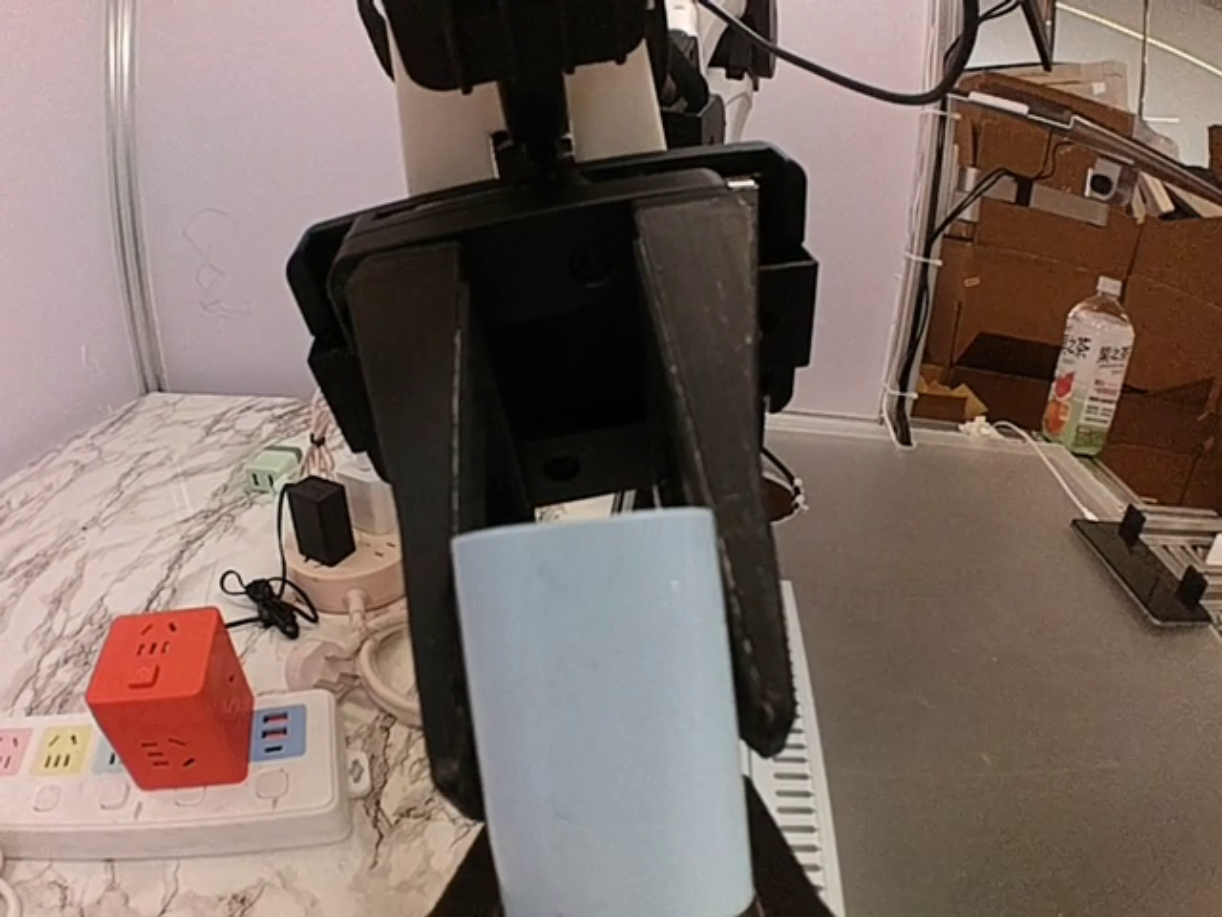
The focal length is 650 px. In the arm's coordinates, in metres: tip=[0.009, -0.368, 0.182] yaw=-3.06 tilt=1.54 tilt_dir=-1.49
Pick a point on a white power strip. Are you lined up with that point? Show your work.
White power strip: at (104, 810)
Spot straight below the gripper: below the picture
Error right in the picture ≈ -0.230 m
Error up in the picture ≈ 0.050 m
Picture right, in the arm's axes = (cos(yaw), sin(yaw)) = (cos(-3.06), sin(-3.06)) = (-0.997, -0.082)
Picture up, in the arm's axes = (-sin(yaw), cos(yaw)) = (0.082, -0.997)
Move = error right × picture right + error up × picture up = -0.230 × (-0.997, -0.082) + 0.050 × (0.082, -0.997) = (0.233, -0.031) m
New position = tip + move = (0.009, -0.368) + (0.233, -0.031) = (0.242, -0.399) m
Length of the move = √(0.233² + (-0.031)²) = 0.235 m
Lined up (within 0.02 m)? 0.235 ≥ 0.02, so no
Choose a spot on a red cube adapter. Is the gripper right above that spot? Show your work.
Red cube adapter: at (172, 702)
Spot straight below the gripper: below the picture
Error right in the picture ≈ -0.176 m
Error up in the picture ≈ 0.081 m
Picture right, in the arm's axes = (cos(yaw), sin(yaw)) = (cos(-3.06), sin(-3.06)) = (-0.997, -0.082)
Picture up, in the arm's axes = (-sin(yaw), cos(yaw)) = (0.082, -0.997)
Move = error right × picture right + error up × picture up = -0.176 × (-0.997, -0.082) + 0.081 × (0.082, -0.997) = (0.182, -0.066) m
New position = tip + move = (0.009, -0.368) + (0.182, -0.066) = (0.191, -0.434) m
Length of the move = √(0.182² + (-0.066)²) = 0.194 m
Lined up (within 0.02 m)? 0.194 ≥ 0.02, so no
